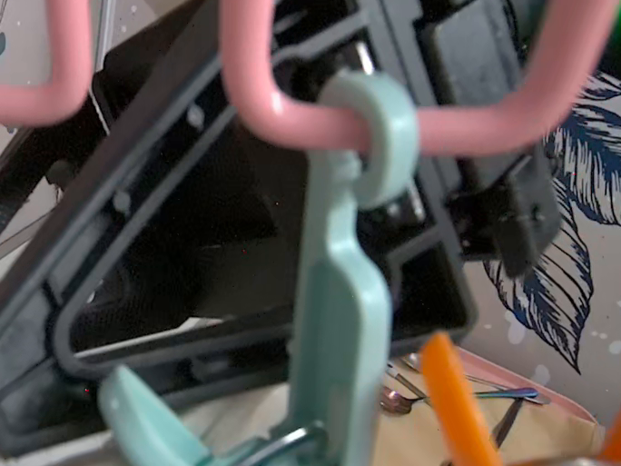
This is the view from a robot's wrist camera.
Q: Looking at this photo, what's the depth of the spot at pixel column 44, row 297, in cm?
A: ~7.5 cm.
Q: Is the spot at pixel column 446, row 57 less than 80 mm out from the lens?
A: No.
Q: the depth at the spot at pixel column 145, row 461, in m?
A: ~0.076 m.
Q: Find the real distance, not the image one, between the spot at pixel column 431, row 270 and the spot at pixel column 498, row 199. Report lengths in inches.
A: ~0.7 in.
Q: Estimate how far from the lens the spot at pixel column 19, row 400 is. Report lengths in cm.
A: ~7.1 cm.
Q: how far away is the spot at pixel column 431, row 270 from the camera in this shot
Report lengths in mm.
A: ~110 mm.
